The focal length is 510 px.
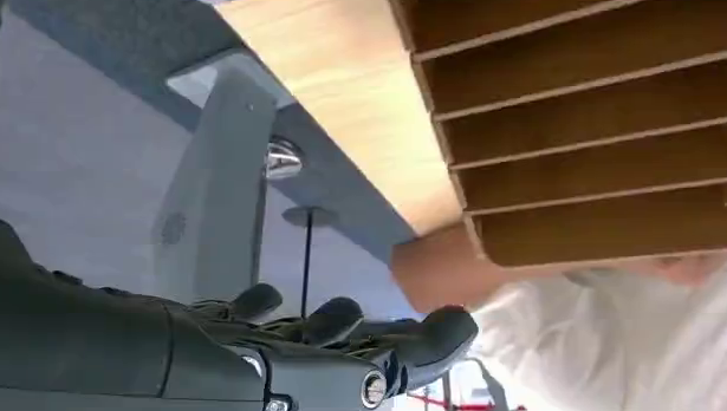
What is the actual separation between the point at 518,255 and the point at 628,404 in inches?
20.23

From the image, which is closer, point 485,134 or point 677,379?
point 485,134

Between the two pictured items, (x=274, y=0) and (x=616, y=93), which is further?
(x=274, y=0)

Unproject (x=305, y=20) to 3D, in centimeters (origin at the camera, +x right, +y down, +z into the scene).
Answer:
(-3.3, -10.5, 28.7)

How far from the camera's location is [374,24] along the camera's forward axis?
0.291 m

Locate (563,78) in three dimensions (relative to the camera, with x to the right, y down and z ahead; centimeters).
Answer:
(6.6, -4.3, 17.6)

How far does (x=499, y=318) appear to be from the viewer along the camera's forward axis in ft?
2.076

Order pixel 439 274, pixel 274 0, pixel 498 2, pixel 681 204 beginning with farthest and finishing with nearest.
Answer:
pixel 439 274 → pixel 274 0 → pixel 681 204 → pixel 498 2

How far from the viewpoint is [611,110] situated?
190 mm

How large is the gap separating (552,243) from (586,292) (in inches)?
19.38

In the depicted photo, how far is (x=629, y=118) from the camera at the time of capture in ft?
0.612

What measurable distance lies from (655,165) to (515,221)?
0.060 meters

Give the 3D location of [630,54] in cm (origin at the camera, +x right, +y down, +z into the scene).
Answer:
(8.5, -4.8, 17.0)

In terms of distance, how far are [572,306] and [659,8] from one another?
541mm

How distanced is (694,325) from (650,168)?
0.550 meters

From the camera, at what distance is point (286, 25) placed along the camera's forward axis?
29.0 centimetres

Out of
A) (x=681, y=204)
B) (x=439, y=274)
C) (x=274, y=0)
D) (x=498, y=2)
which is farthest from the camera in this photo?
(x=439, y=274)

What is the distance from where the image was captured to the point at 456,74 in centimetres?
19.5

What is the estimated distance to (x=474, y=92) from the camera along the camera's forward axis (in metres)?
0.188

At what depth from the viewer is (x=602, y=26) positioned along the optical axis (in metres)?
0.178

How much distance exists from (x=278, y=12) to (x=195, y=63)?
1.334 metres

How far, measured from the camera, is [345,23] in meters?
0.291
